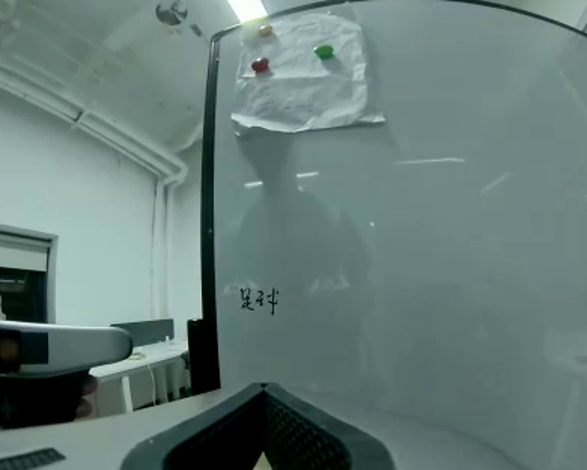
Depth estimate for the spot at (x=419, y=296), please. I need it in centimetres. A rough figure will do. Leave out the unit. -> 22
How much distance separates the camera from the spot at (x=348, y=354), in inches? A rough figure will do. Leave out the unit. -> 9
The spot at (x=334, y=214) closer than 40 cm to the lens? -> Yep
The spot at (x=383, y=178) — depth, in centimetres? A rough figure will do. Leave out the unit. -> 26
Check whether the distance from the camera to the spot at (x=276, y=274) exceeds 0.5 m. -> Nope
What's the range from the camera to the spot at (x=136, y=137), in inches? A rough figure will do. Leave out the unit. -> 78
